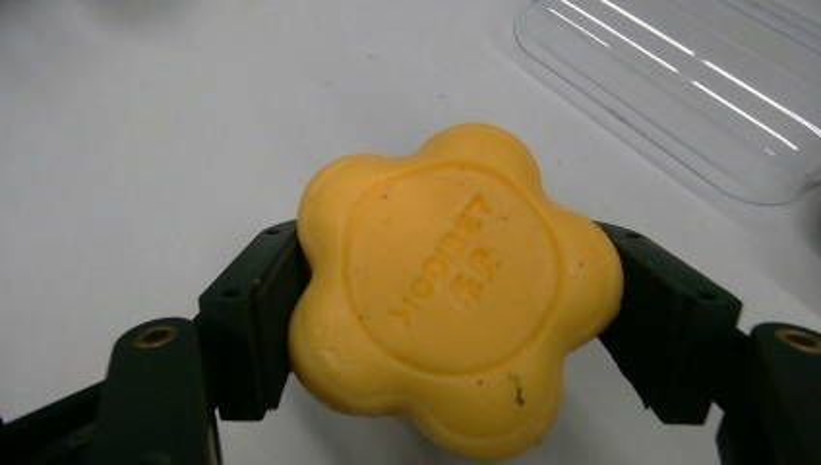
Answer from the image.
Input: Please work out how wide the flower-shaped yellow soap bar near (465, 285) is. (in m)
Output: Roughly 0.056 m.
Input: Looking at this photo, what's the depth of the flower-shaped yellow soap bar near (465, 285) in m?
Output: Depth: 0.068 m.
